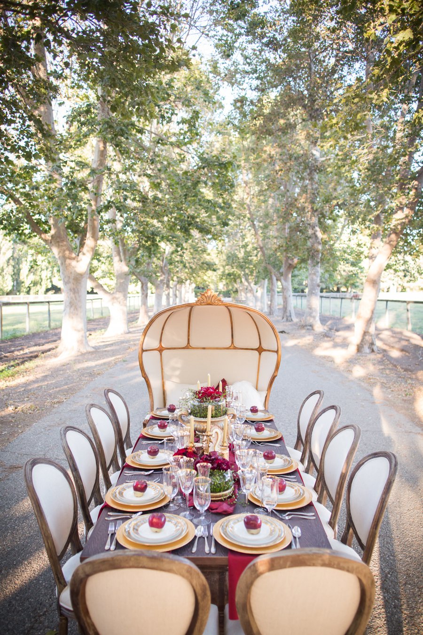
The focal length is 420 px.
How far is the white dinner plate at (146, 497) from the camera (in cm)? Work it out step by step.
Edges: (112, 494), (164, 492)
Physical size ≈ 38.4 cm
Size in pixels = √((164 − 112)² + (494 − 492)²) = 52 px
Distance = focal length × physical size ÷ size in pixels = 420 × 38.4 ÷ 52 = 310.2 cm
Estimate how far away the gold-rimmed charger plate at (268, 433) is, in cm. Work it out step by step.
Edges: (250, 433), (282, 435)
Physical size ≈ 32.5 cm
Size in pixels = √((282 − 250)² + (435 − 433)²) = 32 px
Distance = focal length × physical size ÷ size in pixels = 420 × 32.5 ÷ 32 = 426.6 cm
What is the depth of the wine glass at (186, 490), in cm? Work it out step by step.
Edges: (187, 468), (184, 517)
Physical size ≈ 33.0 cm
Size in pixels = √((187 − 184)² + (517 − 468)²) = 49 px
Distance = focal length × physical size ÷ size in pixels = 420 × 33.0 ÷ 49 = 282.9 cm
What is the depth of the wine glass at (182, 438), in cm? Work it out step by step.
Edges: (182, 427), (181, 448)
Physical size ≈ 18.3 cm
Size in pixels = √((182 − 181)² + (448 − 427)²) = 21 px
Distance = focal length × physical size ÷ size in pixels = 420 × 18.3 ÷ 21 = 366.0 cm
